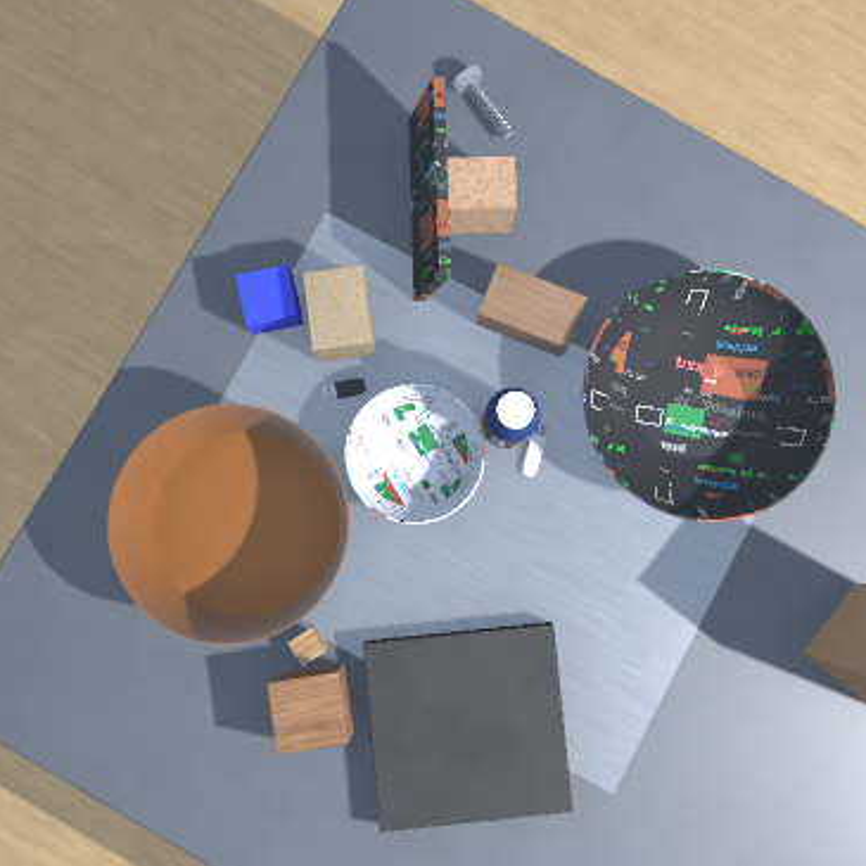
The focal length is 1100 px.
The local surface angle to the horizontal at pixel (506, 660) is 0°.
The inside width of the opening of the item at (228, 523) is 19.6 cm.
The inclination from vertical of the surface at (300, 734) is 90°.
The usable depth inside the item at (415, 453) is 4.5 cm.
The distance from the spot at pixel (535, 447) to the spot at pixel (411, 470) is 11.4 cm.
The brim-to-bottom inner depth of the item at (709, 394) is 7.3 cm.
